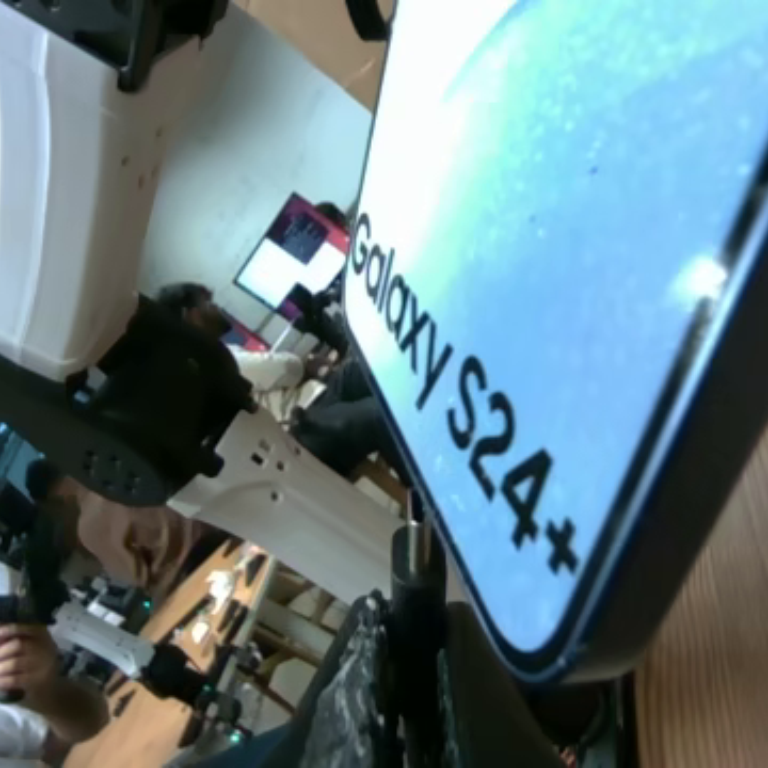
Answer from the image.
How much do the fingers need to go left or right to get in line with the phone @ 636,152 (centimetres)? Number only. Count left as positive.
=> -1.5
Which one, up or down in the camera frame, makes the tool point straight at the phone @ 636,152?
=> up
